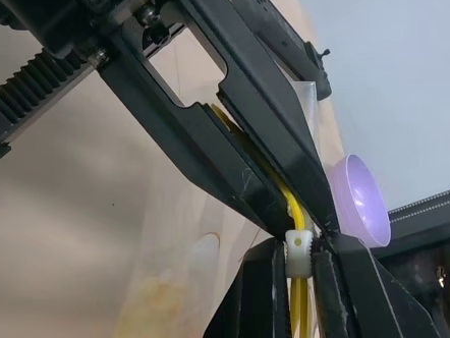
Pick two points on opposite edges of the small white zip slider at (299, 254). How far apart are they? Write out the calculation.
Real size ≈ 1.0 cm
Edge pixels: (299, 230), (299, 277)
Size in pixels = 277 - 230 = 47 px
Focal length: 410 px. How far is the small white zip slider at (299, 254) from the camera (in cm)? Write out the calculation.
Depth = focal length * real size / size in pixels = 410 * 1.0 / 47 = 8.7 cm
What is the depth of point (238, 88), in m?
0.098
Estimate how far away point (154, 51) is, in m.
0.115
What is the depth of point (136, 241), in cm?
24.1
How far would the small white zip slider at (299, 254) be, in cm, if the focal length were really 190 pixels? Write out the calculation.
Depth = focal length * real size / size in pixels = 190 * 1.0 / 47 = 4.0 cm
